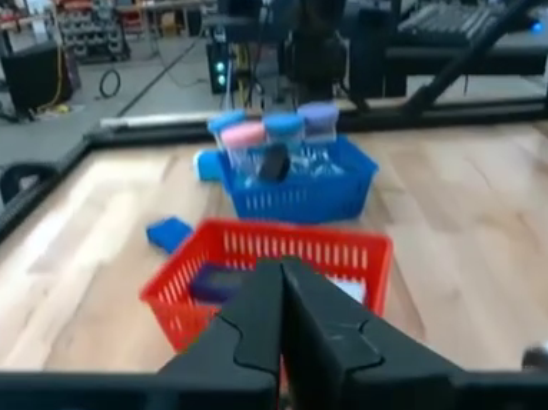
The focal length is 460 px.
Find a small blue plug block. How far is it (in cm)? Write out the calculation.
Pixel: (168, 232)
Edges: (154, 245), (179, 220)
Span in the image = √((179 - 154)² + (245 - 220)²) = 35 px
Real span ≈ 3.7 cm
Distance from the camera = focal length × real span / span in the image = 460 × 3.7 / 35 = 48.6 cm
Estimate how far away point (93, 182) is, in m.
0.633
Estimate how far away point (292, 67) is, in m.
0.667
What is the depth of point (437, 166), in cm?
57.3
